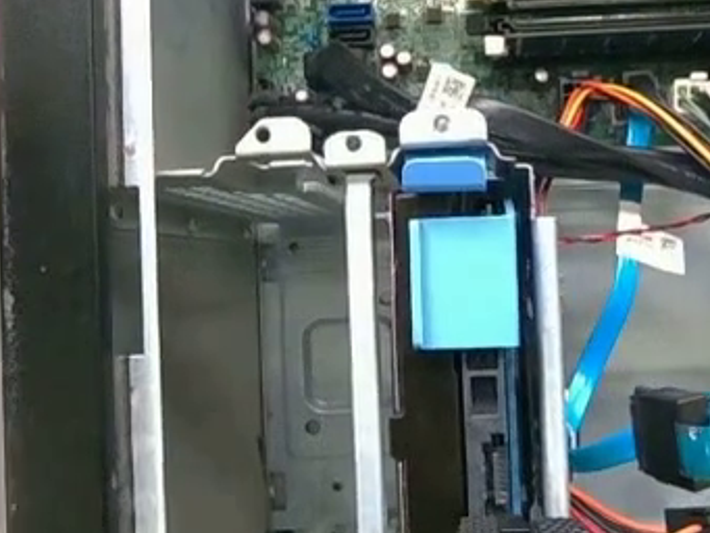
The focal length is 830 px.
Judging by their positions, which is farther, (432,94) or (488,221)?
(432,94)

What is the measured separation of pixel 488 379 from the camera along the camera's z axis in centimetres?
16.8

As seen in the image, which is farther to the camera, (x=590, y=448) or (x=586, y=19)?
(x=586, y=19)

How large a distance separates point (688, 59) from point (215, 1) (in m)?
0.164

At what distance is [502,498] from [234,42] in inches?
7.34

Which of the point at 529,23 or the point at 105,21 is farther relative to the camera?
the point at 529,23

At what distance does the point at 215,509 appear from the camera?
0.819 feet

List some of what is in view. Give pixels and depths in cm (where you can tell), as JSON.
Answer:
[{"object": "grey drive cage", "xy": [346, 352]}, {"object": "disk", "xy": [486, 429], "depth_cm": 16.7}]

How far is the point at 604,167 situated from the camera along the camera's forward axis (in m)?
0.239

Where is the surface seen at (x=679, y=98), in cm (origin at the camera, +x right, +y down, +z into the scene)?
(11.0, -5.7, 26.7)

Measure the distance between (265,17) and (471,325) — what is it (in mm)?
183

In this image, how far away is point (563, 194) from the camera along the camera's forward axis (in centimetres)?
26.9

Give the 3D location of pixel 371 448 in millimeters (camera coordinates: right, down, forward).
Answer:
(4, 36, 168)

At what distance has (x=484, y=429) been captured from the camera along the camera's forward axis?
0.547 feet

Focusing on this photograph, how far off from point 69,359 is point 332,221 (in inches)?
6.89

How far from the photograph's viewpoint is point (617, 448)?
21.0 cm

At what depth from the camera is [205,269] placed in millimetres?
267

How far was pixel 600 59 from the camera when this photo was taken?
28.8 cm
